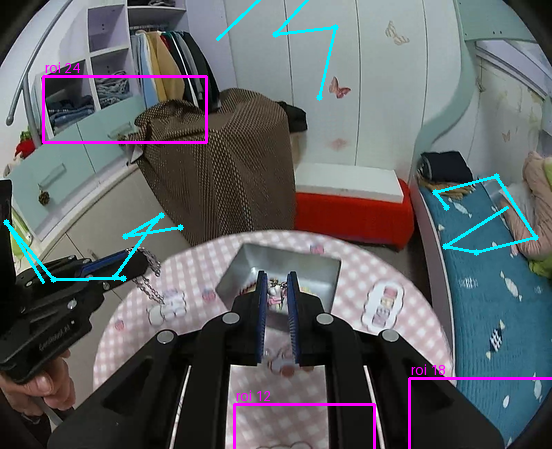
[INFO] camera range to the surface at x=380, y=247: 121.9 centimeters.
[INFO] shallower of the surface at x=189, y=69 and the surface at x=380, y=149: The surface at x=189, y=69.
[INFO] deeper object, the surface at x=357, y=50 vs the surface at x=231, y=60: The surface at x=231, y=60.
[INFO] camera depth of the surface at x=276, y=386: 20.7 centimeters.
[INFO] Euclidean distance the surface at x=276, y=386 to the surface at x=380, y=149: 130.3 centimeters.
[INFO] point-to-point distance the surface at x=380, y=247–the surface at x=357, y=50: 117.9 centimeters.
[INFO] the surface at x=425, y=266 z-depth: 103.9 centimeters.
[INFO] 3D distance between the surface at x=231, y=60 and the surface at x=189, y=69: 27.1 centimeters.
